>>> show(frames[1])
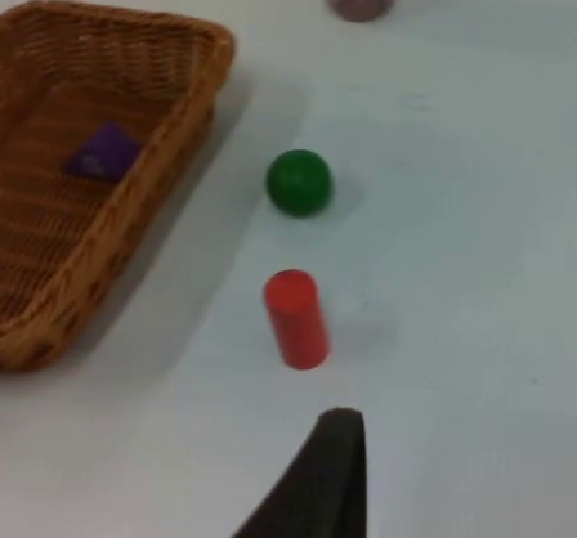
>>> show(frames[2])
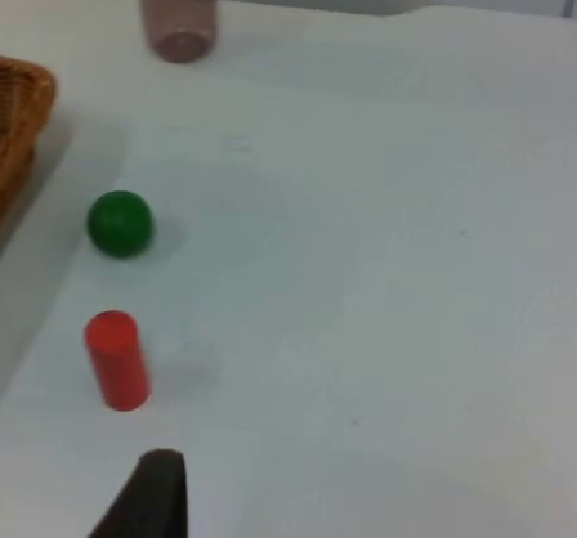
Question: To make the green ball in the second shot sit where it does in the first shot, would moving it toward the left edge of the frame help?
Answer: No.

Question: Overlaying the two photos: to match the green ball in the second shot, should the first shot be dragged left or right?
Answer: Left.

